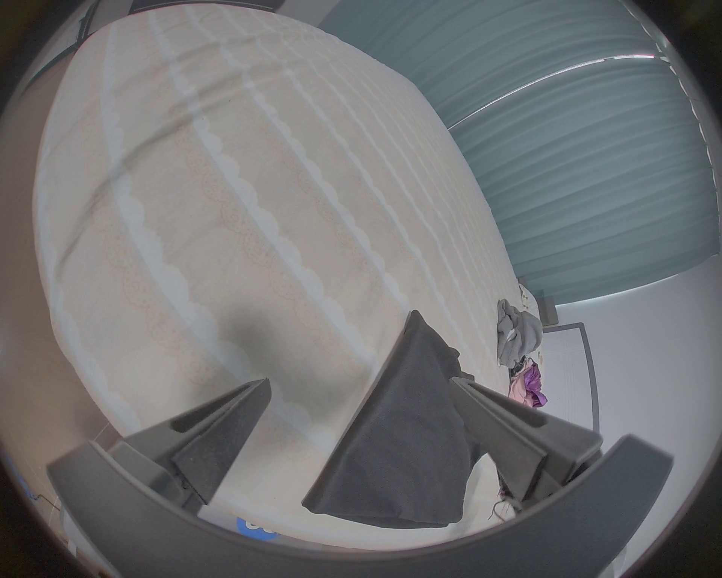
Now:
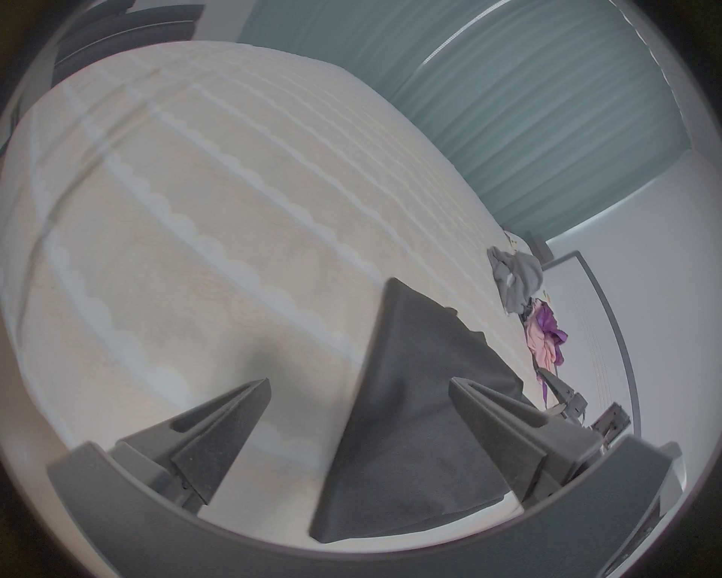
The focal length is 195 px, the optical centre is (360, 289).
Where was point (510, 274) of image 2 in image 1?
[512, 330]
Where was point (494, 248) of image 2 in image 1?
[505, 301]
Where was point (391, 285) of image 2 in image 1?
[413, 316]
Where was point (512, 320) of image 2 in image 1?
[502, 372]
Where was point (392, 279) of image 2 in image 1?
[414, 311]
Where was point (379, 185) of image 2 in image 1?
[425, 223]
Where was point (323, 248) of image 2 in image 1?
[373, 274]
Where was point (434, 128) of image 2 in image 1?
[483, 167]
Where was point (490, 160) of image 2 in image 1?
[526, 213]
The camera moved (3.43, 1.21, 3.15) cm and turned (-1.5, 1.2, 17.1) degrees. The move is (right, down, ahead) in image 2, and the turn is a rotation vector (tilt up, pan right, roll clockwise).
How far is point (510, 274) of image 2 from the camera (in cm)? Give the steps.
Same point in image 1: (512, 330)
Lens distortion: too large to triangulate
Depth by eye ~ 45.1 cm
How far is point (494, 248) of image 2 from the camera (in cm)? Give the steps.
Same point in image 1: (505, 301)
Lens distortion: too large to triangulate
Depth by eye ~ 51.9 cm
